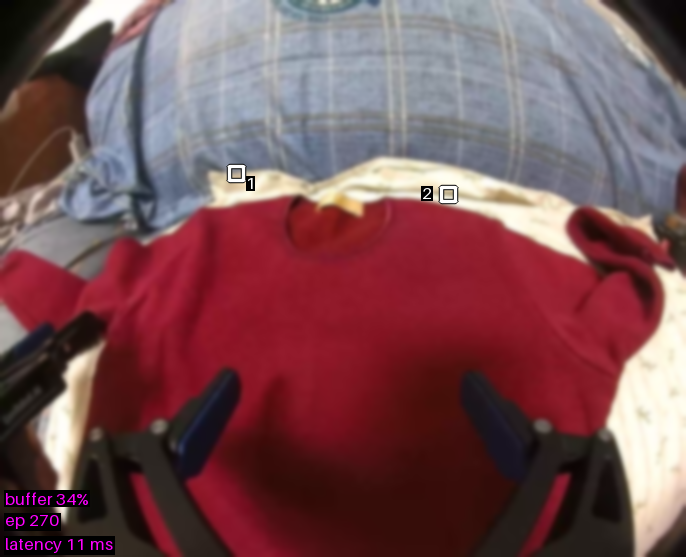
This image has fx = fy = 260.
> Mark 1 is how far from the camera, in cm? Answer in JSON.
{"value_cm": 31}
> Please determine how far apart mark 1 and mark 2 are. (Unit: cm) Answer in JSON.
{"value_cm": 27}
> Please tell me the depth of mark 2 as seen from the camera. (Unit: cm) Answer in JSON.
{"value_cm": 27}
